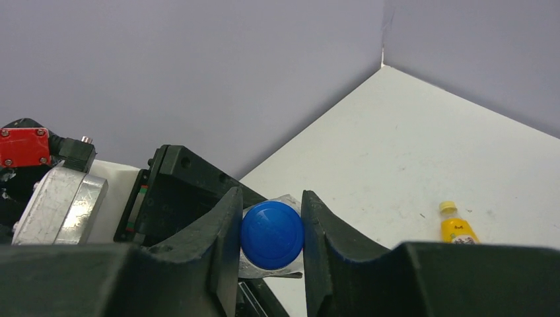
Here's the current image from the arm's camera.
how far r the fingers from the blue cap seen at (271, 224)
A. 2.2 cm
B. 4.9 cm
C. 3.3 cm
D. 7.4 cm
C.

